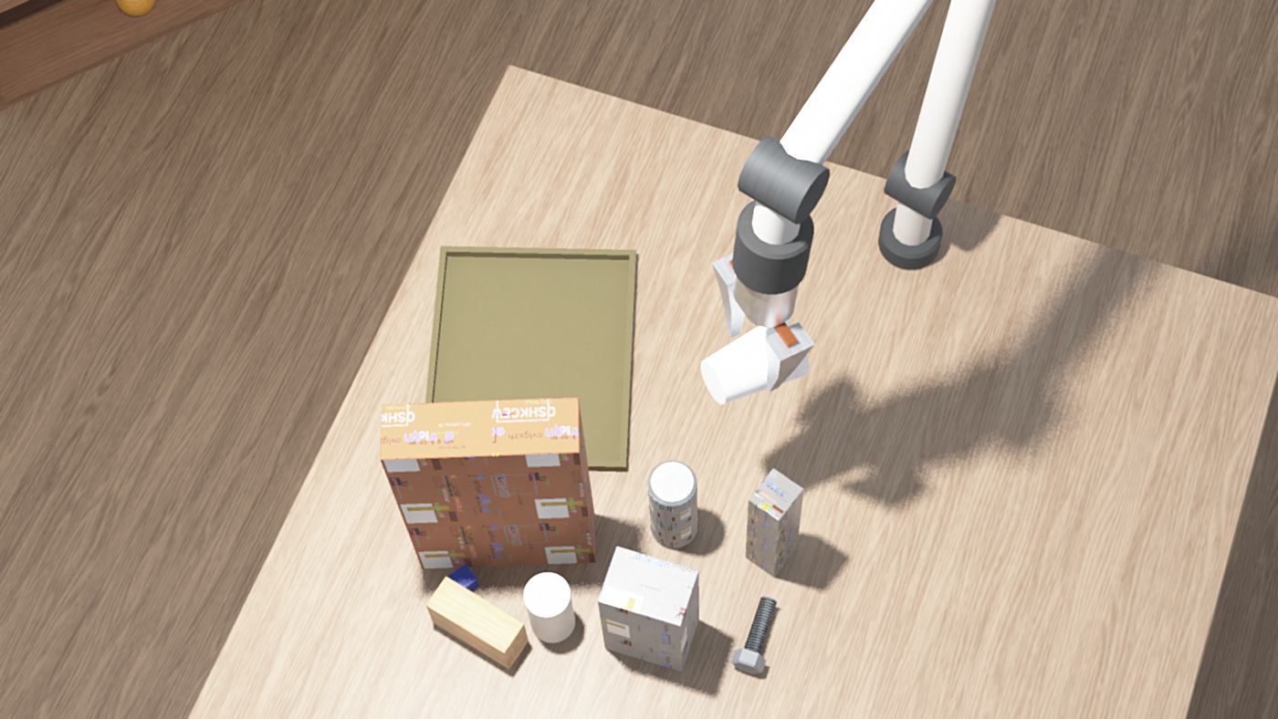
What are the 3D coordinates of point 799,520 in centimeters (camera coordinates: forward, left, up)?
(209.7, -17.3, -17.4)

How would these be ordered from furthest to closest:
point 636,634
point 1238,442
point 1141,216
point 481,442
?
point 1141,216 > point 1238,442 > point 636,634 > point 481,442

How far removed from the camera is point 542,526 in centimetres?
207.2

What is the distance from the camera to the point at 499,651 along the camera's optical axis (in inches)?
81.70

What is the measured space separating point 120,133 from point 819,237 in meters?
1.50

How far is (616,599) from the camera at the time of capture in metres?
1.99

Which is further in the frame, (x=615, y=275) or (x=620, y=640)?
(x=615, y=275)

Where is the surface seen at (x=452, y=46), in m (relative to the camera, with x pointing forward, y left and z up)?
(3.397, 0.327, 0.549)

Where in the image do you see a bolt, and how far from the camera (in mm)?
(756,639), 2107 mm

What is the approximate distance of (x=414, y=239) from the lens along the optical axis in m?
3.23

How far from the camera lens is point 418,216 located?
3.25 meters

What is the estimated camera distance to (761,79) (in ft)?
10.98

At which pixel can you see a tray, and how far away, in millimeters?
(539, 335), 2301 millimeters

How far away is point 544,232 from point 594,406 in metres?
0.24

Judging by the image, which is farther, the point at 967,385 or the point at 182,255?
the point at 182,255

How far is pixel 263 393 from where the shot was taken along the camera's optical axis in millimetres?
3110

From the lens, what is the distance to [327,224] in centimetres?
324.6

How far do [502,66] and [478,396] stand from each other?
1.24 m

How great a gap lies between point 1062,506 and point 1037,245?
33.8 cm
